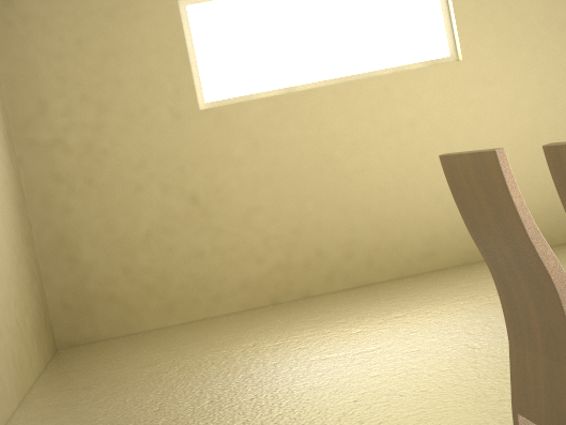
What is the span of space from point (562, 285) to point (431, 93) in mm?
5430

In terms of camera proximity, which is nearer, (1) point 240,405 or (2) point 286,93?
(1) point 240,405

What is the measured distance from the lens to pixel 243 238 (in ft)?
23.2

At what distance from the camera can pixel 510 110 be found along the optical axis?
7.27 m

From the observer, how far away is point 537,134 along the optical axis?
7.30m

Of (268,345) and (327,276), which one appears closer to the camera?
(268,345)

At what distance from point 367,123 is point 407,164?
0.43 meters

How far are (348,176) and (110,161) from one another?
1.77m

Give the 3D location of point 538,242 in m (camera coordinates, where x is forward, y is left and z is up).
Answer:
(1.89, -0.51, -0.06)

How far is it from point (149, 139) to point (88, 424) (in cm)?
288

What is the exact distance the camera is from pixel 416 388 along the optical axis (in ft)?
13.4

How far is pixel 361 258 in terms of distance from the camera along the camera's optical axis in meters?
7.18

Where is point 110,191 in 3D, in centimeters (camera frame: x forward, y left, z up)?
(695, 127, 16)

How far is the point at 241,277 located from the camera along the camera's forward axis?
709cm

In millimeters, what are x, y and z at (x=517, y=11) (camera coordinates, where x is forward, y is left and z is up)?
(7243, -1779, 1528)

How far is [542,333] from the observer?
2.04 meters

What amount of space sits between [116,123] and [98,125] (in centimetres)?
13

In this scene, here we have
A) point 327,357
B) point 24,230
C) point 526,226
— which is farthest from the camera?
point 24,230

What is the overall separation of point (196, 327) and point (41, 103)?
6.49ft

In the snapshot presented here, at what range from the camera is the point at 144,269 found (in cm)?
700

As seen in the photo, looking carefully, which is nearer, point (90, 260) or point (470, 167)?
point (470, 167)

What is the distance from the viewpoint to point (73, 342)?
697 cm

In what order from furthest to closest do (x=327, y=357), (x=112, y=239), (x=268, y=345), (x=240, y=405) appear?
(x=112, y=239), (x=268, y=345), (x=327, y=357), (x=240, y=405)
